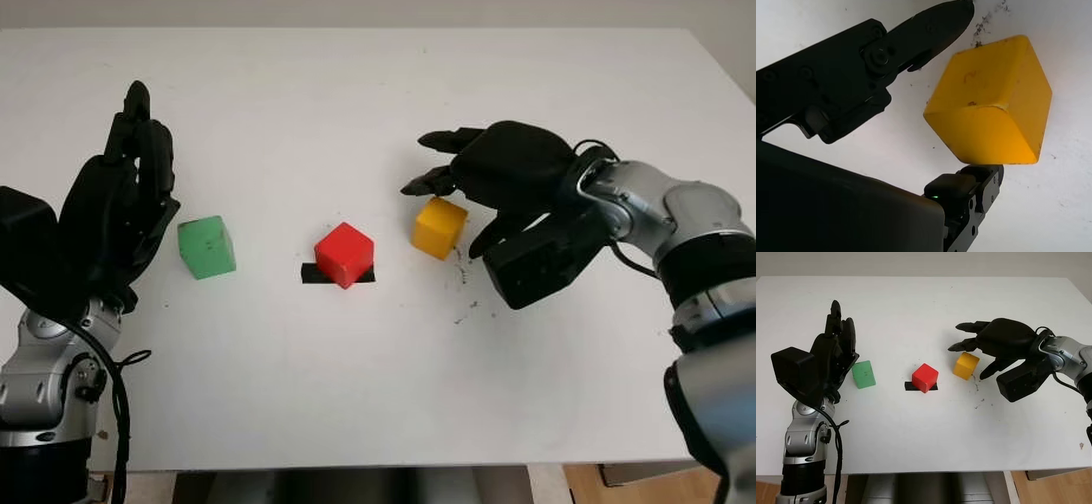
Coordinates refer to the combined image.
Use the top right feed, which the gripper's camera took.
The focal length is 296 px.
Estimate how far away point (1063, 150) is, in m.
0.21
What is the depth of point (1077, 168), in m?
0.23
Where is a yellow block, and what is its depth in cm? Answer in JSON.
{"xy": [991, 100], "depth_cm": 12.8}
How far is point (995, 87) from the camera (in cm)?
13.3
